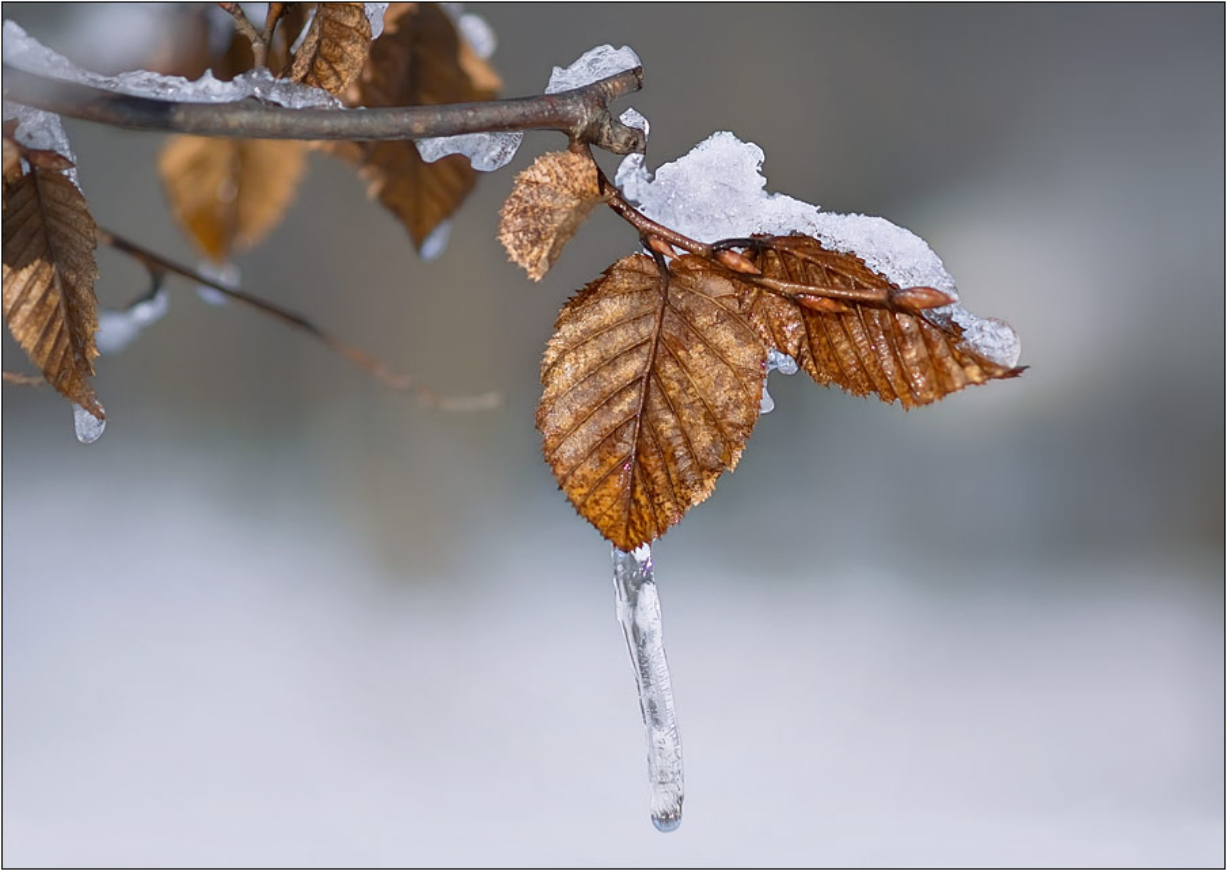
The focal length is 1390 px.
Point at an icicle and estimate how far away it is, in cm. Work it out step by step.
Position in the image: (652, 680)
Edge pixels: (630, 552), (671, 829)
Size in pixels = √((671 - 630)² + (829 - 552)²) = 280 px
Actual size ≈ 5.9 cm
Distance from the camera = focal length × actual size / size in pixels = 1390 × 5.9 / 280 = 29.3 cm
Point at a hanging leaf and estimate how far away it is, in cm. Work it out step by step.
Position in the image: (649, 394)
Edge pixels: (611, 540), (684, 258)
Size in pixels = √((684 - 611)² + (540 - 258)²) = 291 px
Actual size ≈ 5.0 cm
Distance from the camera = focal length × actual size / size in pixels = 1390 × 5.0 / 291 = 23.9 cm
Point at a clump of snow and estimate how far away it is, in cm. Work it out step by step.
Position in the image: (751, 208)
Edge pixels: (629, 156), (1017, 338)
Size in pixels = √((1017 - 629)² + (338 - 156)²) = 429 px
Actual size ≈ 7.7 cm
Distance from the camera = focal length × actual size / size in pixels = 1390 × 7.7 / 429 = 24.9 cm
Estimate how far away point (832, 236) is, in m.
0.24
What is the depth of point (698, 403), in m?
0.23
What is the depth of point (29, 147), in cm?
23.8
